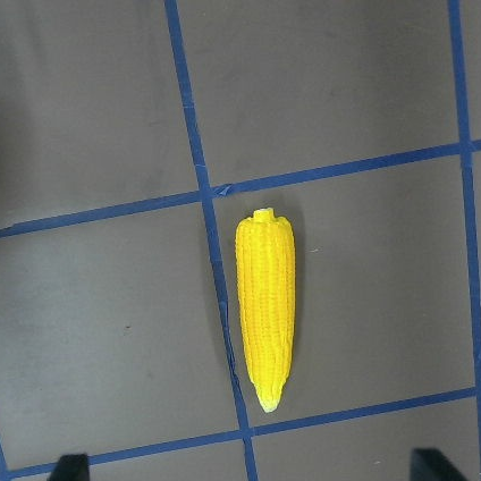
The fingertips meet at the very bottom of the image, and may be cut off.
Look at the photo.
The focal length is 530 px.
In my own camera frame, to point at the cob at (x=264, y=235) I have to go up.
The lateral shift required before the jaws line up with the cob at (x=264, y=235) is 3.3 centimeters right.
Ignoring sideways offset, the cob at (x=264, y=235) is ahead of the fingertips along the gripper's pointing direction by 29.0 centimeters.
